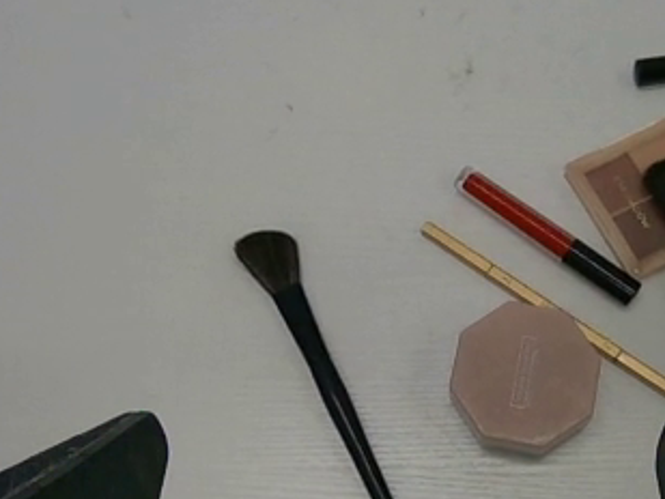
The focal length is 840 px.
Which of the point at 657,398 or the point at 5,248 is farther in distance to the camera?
the point at 5,248

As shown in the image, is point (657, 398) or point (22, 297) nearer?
point (657, 398)

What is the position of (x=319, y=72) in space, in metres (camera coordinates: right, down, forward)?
(-0.005, -0.092, 0.459)

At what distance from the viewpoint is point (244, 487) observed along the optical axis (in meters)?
0.381

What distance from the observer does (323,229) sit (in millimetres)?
423

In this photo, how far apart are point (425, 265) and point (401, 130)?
7.5 cm

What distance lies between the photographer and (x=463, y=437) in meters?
0.373

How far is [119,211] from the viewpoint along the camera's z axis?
0.445 meters

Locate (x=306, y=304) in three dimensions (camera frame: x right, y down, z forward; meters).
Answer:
(-0.011, 0.027, 0.403)

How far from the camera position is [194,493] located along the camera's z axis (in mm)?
383

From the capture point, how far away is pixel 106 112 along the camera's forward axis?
46.9cm

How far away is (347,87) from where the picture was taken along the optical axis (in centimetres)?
45.2

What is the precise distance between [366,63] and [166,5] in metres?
0.119

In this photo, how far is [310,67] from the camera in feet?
1.511

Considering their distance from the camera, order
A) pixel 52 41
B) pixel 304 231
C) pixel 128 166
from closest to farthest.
pixel 304 231, pixel 128 166, pixel 52 41

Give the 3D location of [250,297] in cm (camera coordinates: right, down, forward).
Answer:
(-3.8, 2.4, 41.6)

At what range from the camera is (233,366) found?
40.4cm

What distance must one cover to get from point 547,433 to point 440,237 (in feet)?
0.369

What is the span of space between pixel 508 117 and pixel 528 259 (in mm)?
79

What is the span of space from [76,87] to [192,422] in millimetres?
198

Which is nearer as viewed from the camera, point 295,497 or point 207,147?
point 295,497

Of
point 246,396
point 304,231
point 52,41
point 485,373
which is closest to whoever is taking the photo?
point 485,373

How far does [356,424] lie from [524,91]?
19.3 centimetres
